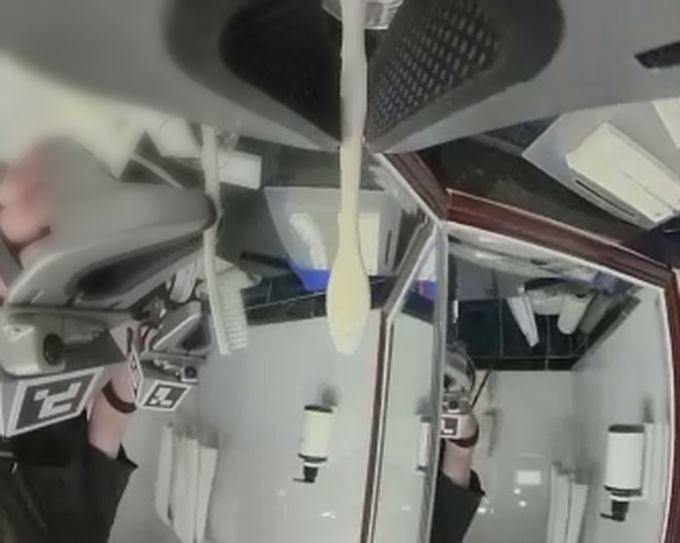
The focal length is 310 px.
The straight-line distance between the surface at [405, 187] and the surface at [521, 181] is 7.0in.
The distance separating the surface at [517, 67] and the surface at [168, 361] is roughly 18.0in.
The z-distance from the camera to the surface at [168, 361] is 15.2in.
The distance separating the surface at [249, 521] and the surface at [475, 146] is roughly 38.4in.
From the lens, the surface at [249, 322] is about 40.6in away.
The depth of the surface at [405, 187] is 9.9in.
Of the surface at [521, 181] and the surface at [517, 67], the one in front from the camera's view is the surface at [517, 67].
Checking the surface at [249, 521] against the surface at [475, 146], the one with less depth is the surface at [475, 146].
